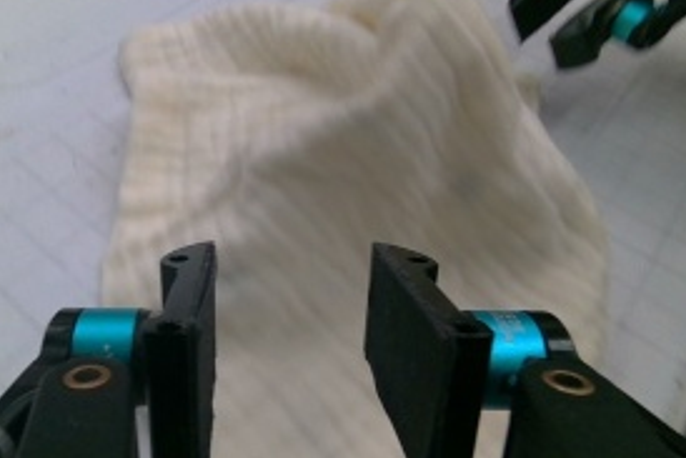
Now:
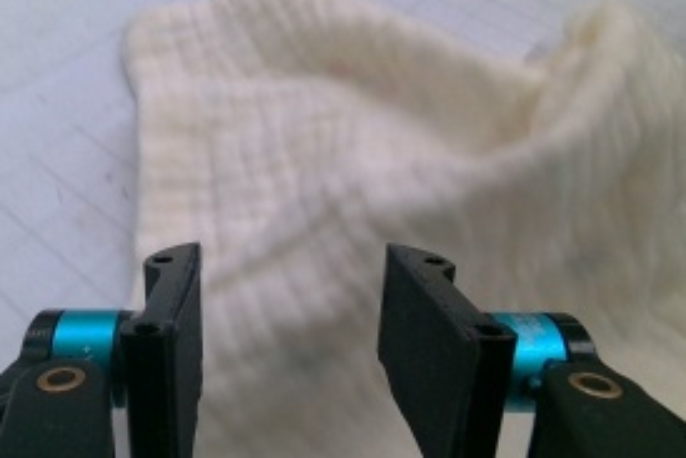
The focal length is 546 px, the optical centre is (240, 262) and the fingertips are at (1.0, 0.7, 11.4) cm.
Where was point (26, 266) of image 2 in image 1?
[46, 213]
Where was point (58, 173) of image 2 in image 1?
[74, 147]
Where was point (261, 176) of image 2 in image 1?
[223, 151]
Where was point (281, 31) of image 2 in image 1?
[250, 43]
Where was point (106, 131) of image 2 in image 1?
[114, 115]
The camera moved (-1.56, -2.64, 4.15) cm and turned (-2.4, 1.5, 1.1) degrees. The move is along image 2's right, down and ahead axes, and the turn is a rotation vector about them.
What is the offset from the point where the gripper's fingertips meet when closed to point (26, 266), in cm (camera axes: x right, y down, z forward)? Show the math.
In image 1: (46, 213)
Lens distortion: small
Without the rotation = (46, 213) rotated by (2.4, -1.5, -1.1) degrees = (28, 193)
Parallax in y = 193 - 266 = -73 px
Pixels from centre = 193 - 262 = -69 px
Depth = (focal length * move down - pixels from centre * move ahead) / parallax = (546 * (-2.64) - (-69) * 4.15) / (-73) = (-1441.44 - (-286.35)) / (-73) = -1155.09 / (-73) = 15.8 cm
Right of the camera = (x - centre x) * depth / focal length = (26 - 240) * 15.8 / 546 = -6.2 cm
Down from the camera = (y - centre y) * depth / focal length = (266 - 262) * 15.8 / 546 = 0.1 cm
From the fingertips = (right, down, depth) - fingertips = (-6.2, 0.1, 15.8) - (1.0, 0.7, 11.4) = (-7.2, -0.6, 4.4) cm
Between the fingers? no
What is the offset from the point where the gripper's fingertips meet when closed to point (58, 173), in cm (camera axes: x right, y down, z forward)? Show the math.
In image 1: (74, 147)
Lens distortion: small
Without the rotation = (74, 147) rotated by (2.4, -1.5, -1.1) degrees = (54, 125)
Parallax in y = 125 - 173 = -48 px
Pixels from centre = 125 - 262 = -137 px
Depth = (focal length * move down - pixels from centre * move ahead) / parallax = (546 * (-2.64) - (-137) * 4.15) / (-48) = (-1441.44 - (-568.55)) / (-48) = -872.89 / (-48) = 18.2 cm
Right of the camera = (x - centre x) * depth / focal length = (58 - 240) * 18.2 / 546 = -6.1 cm
Down from the camera = (y - centre y) * depth / focal length = (173 - 262) * 18.2 / 546 = -3.0 cm
From the fingertips = (right, down, depth) - fingertips = (-6.1, -3.0, 18.2) - (1.0, 0.7, 11.4) = (-7.1, -3.7, 6.8) cm
Between the fingers? no
